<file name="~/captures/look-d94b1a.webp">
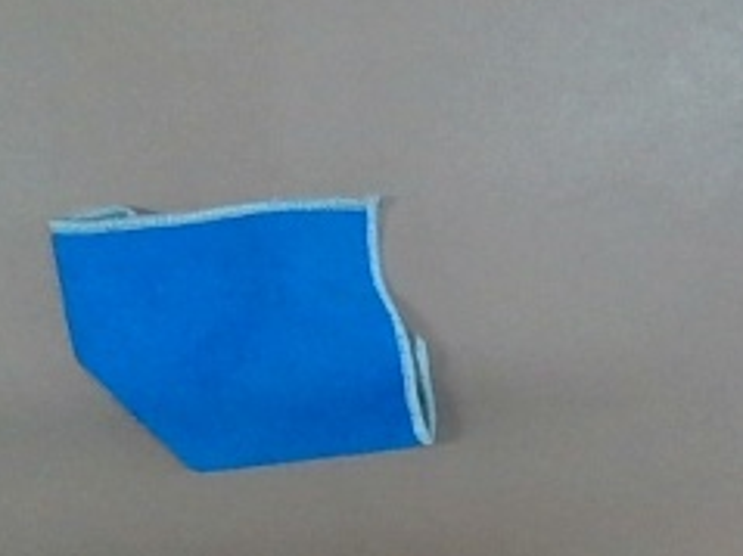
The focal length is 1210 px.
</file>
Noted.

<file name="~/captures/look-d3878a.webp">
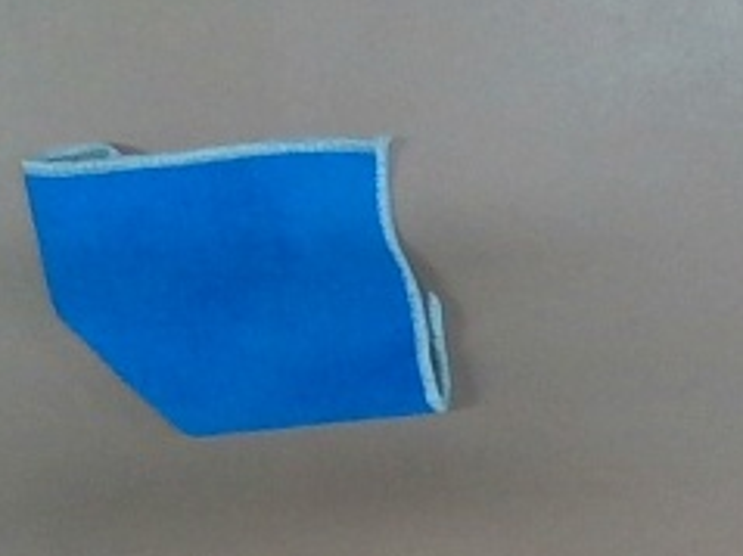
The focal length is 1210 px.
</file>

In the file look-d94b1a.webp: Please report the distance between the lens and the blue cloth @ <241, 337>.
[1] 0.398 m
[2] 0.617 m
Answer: 2
